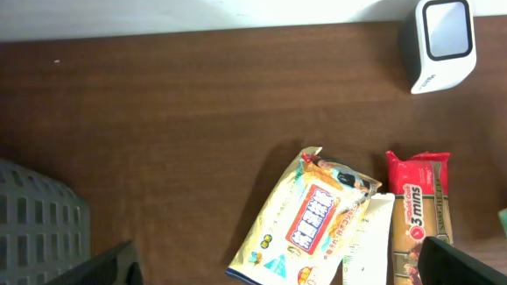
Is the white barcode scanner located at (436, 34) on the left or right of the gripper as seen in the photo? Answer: right
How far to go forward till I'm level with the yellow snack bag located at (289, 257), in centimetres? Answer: 20.2 centimetres
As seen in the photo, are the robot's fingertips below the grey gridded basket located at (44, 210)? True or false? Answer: true
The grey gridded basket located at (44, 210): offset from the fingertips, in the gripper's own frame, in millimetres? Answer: 253 millimetres left, 114 millimetres down, 171 millimetres forward
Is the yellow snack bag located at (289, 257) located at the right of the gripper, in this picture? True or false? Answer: true
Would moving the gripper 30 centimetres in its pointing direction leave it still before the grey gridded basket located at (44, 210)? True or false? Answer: false
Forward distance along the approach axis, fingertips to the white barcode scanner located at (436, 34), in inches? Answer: 14.8 inches
